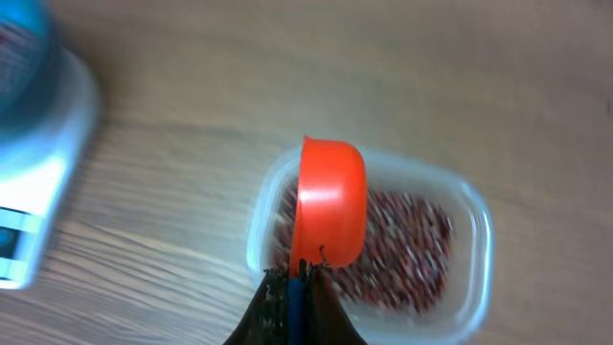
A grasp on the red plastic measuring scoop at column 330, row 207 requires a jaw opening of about 1.2 inches.
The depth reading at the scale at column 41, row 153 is 10.2 inches.
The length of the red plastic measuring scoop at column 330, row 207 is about 2.1 inches.
